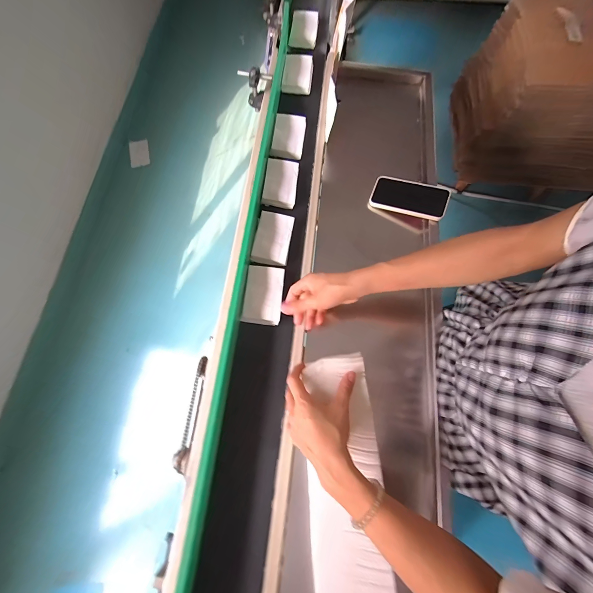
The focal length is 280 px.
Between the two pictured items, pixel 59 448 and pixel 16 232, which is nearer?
pixel 16 232

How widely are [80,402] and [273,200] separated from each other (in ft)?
5.895

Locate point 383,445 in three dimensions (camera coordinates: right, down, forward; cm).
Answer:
(20.2, 34.5, 63.8)

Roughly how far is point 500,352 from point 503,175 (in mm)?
1599

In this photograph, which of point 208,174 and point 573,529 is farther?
point 208,174

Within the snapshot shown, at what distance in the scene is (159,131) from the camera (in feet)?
6.751

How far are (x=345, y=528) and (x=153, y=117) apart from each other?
258.0 centimetres

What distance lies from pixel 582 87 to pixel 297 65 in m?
1.282

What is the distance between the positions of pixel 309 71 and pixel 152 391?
2.124 metres

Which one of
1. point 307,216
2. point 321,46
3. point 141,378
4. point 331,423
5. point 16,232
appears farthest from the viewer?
point 141,378

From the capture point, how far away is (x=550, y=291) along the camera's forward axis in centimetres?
24.5

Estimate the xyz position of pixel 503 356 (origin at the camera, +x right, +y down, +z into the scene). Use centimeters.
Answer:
(20.3, 5.9, 27.1)

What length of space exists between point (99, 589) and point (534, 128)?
260.8cm

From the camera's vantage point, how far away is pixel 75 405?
1.588m

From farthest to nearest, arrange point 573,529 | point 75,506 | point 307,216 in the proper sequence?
point 75,506, point 307,216, point 573,529

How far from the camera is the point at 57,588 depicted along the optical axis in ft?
3.640

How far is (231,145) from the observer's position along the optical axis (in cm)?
183.8

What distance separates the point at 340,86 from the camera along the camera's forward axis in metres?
0.720

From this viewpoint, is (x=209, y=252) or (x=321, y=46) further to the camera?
(x=209, y=252)

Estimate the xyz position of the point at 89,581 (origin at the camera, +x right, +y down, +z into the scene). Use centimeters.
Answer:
(-86.9, 119.9, 116.0)

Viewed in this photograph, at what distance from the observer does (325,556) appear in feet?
1.226

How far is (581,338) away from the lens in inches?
8.49

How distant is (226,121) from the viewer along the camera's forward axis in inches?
71.15
